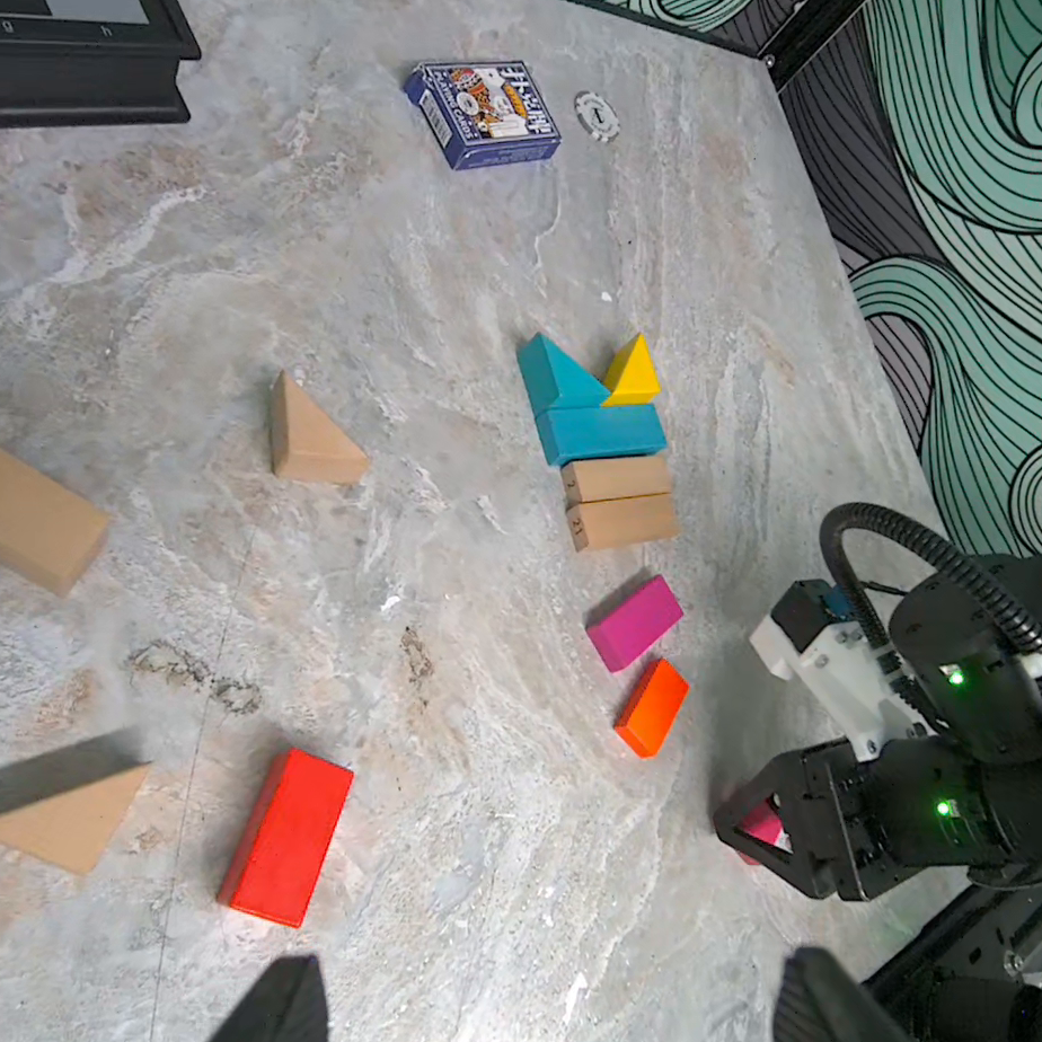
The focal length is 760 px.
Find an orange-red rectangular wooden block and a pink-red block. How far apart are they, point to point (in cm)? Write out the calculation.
Orange-red rectangular wooden block: pixel (646, 721), depth ≈ 42.8 cm
Pink-red block: pixel (639, 621), depth ≈ 44.2 cm
Difference in the image plane ≈ 5.1 cm
Depth difference = 44.2 − 42.8 = 1.4 cm
Straight-line distance = √(difference in the image plane² + depth difference²) = √(5.1² + 1.4²) = 5.3 cm
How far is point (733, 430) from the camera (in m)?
0.56
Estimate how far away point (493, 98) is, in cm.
49.1
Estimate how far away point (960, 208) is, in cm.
68.2
